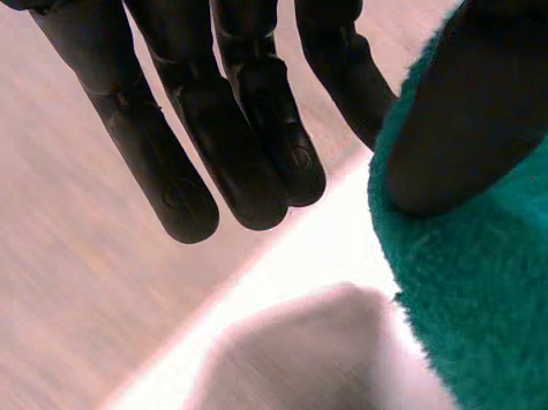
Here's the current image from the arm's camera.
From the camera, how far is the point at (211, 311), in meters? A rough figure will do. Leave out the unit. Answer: 0.61
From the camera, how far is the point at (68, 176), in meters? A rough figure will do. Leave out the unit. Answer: 0.55
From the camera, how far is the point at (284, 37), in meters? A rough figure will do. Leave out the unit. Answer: 0.61
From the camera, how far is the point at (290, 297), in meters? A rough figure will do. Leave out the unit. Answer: 0.49
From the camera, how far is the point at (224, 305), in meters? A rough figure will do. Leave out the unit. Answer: 0.60
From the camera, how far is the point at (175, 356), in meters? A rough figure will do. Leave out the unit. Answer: 0.58
